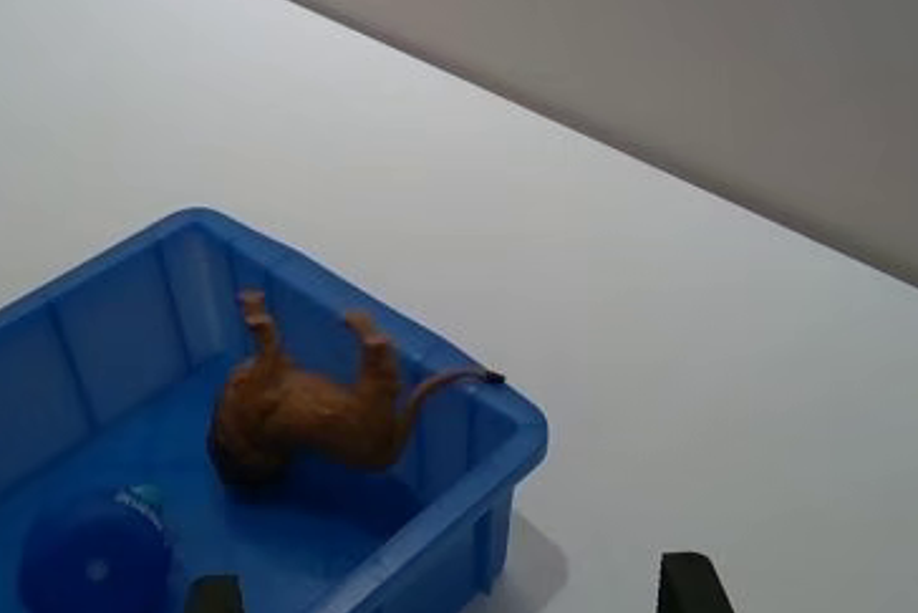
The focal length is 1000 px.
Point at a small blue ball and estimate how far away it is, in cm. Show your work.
Pixel: (92, 576)
Edge pixels: (19, 592), (167, 542)
Span in pixels = sqrt((167 - 19)^2 + (592 - 542)^2) = 156 px
Actual span ≈ 4.7 cm
Distance from the camera = focal length * actual span / span in pixels = 1000 * 4.7 / 156 = 30.1 cm
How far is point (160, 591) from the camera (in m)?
0.325
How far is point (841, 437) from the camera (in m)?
0.383
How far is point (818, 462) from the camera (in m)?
0.375
